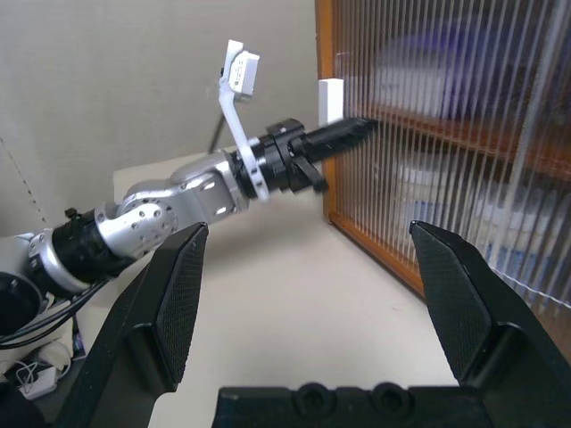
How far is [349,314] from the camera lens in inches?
13.04

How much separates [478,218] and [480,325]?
206 millimetres

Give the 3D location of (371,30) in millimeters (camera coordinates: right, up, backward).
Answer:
(79, 160, -305)

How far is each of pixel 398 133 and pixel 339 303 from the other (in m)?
0.17

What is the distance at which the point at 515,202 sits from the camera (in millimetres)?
222

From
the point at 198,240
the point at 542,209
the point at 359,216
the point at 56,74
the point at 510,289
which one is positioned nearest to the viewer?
the point at 510,289

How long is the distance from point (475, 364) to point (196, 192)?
9.69 inches

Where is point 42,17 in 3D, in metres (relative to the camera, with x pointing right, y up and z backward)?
(-0.565, 0.464, -0.823)

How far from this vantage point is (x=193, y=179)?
0.29 meters

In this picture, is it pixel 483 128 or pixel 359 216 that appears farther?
pixel 359 216

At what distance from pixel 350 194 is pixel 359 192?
0.064 feet

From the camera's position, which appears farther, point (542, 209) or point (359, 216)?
point (359, 216)

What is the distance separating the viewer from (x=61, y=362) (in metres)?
1.13

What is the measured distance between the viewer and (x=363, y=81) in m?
0.33

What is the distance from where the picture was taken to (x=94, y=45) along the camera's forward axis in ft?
2.88

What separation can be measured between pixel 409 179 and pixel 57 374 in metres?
1.27

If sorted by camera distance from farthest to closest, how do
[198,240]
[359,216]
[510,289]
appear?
[359,216] → [198,240] → [510,289]

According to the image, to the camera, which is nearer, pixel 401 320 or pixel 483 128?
pixel 483 128

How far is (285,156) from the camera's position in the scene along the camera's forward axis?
284 millimetres

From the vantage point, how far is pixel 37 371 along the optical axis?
3.565ft

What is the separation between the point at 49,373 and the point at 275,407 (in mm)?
1342

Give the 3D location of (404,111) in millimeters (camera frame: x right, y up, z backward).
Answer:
(103, 86, -295)

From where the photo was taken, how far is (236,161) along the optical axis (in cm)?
29.2
